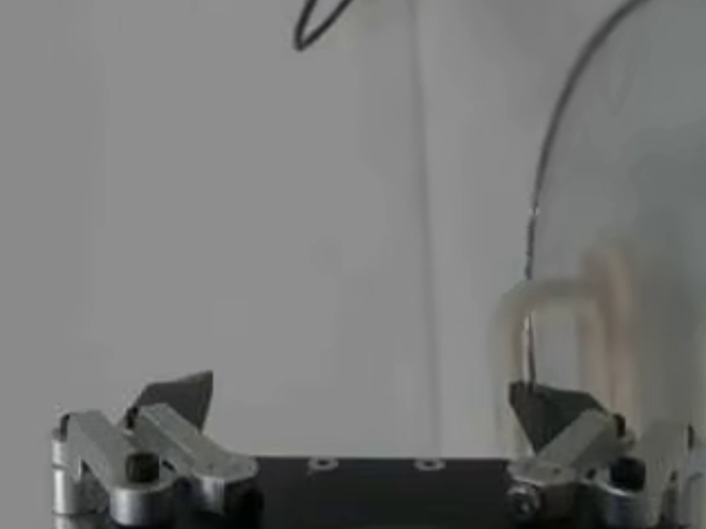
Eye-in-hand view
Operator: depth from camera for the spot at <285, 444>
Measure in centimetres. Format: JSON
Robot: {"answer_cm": 63.6}
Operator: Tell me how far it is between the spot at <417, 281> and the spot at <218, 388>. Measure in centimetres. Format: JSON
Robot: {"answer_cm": 19.3}
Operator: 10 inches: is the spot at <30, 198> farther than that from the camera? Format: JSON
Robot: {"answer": true}
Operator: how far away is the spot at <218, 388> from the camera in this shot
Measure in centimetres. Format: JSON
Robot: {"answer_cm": 62.6}
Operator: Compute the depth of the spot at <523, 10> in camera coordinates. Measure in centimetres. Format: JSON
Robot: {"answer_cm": 41.0}
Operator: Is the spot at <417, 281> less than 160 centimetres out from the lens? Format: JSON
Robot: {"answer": true}
